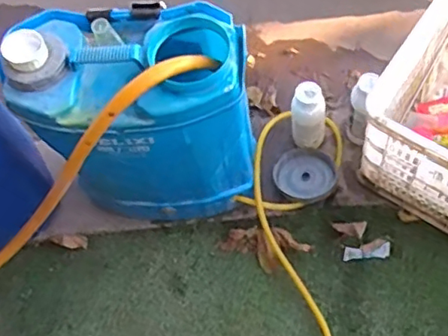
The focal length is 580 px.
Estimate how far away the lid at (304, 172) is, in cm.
126.5
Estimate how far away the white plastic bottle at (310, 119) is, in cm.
124.3
